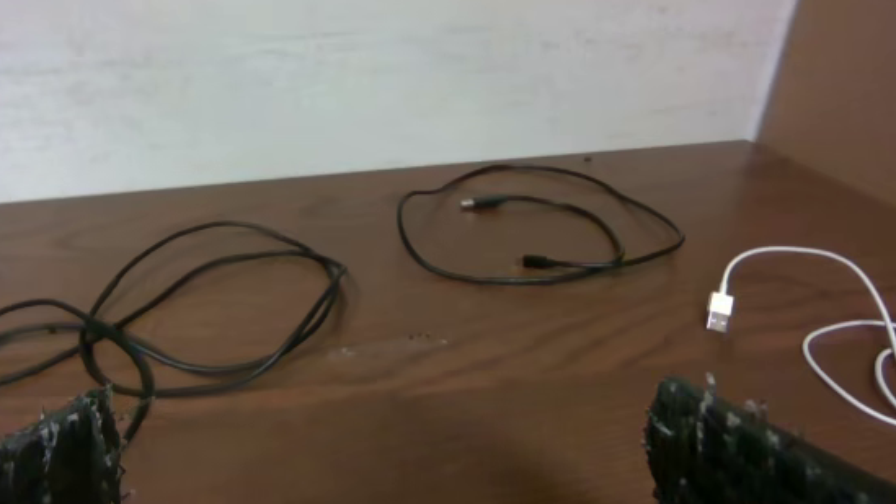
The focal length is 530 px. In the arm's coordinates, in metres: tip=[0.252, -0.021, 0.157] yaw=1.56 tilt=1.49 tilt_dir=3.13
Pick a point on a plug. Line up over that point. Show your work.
Plug: pixel (720, 305)
Where the gripper would land: below the image
Offset right in the image: about 0.231 m
Offset up in the image: about 0.230 m
Image right, in the arm's axes = (cos(yaw), sin(yaw)) = (cos(1.56), sin(1.56)) = (0.011, 1.000)
Image up, in the arm's axes = (-sin(yaw), cos(yaw)) = (-1.000, 0.011)
Move = offset right * image right + offset up * image up = 0.231 * (0.011, 1.000) + 0.230 * (-1.000, 0.011) = (-0.227, 0.234) m
Goal = tip + move = (0.252, -0.021) + (-0.227, 0.234) = (0.025, 0.213) m
Length of the move = sqrt((-0.227)^2 + 0.234^2) = 0.326 m
Already lined up (within 0.02 m)? 0.326 >= 0.02, so no
